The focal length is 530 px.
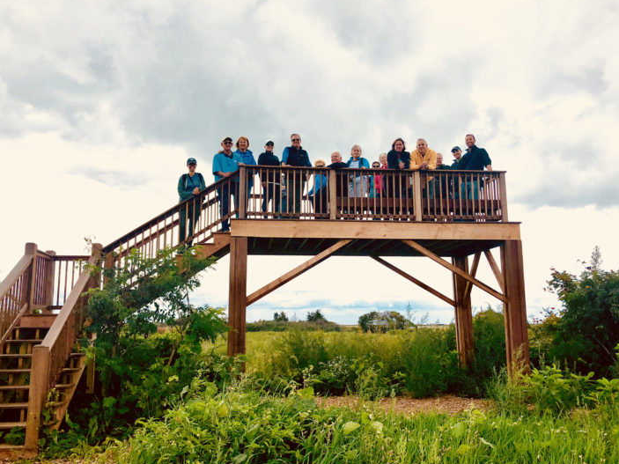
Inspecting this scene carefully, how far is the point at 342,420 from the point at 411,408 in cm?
492

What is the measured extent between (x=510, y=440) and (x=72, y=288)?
682 centimetres

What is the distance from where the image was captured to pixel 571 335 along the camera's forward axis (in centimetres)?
1160

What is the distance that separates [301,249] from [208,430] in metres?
7.70

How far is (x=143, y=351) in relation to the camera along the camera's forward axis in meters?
7.82

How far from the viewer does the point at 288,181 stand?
9.65 meters

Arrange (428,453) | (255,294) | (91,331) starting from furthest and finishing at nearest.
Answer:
(255,294) > (91,331) > (428,453)

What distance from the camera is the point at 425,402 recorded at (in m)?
9.85

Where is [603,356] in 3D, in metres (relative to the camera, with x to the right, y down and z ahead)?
(6.09, 2.57, 10.97)

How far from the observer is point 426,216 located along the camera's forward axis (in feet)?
33.3

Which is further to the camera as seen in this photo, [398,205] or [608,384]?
[398,205]

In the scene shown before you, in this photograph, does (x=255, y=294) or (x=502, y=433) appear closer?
(x=502, y=433)

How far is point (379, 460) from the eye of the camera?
4.04m

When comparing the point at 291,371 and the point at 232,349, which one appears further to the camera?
the point at 291,371

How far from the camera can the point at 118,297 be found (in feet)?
25.2

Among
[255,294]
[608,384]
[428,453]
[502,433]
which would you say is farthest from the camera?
[255,294]

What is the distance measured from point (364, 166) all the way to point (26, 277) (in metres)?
6.43

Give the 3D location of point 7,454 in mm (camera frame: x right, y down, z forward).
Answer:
(-3698, 2726, 6513)

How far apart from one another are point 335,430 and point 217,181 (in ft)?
20.0

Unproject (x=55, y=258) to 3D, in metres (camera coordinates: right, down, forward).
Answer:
(-4.71, 0.49, 9.79)

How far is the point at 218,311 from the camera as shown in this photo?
8.14 m

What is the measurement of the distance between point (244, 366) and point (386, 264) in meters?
4.03

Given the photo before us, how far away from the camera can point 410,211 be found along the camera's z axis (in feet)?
33.7
